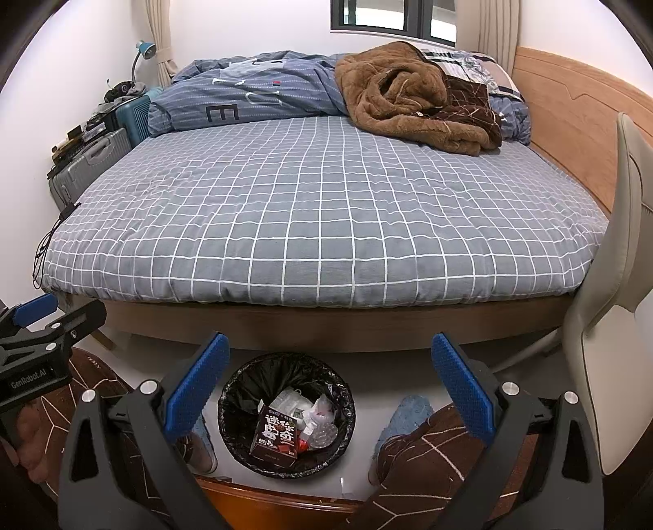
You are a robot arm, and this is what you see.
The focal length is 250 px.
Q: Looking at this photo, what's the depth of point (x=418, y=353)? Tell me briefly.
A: Measured from the camera, point (x=418, y=353) is 76.5 cm away.
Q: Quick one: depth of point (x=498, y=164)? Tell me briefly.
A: The estimated depth of point (x=498, y=164) from the camera is 66.4 cm.
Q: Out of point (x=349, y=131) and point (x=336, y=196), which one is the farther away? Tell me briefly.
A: From the camera's viewpoint, the farther of point (x=349, y=131) and point (x=336, y=196) is point (x=349, y=131).
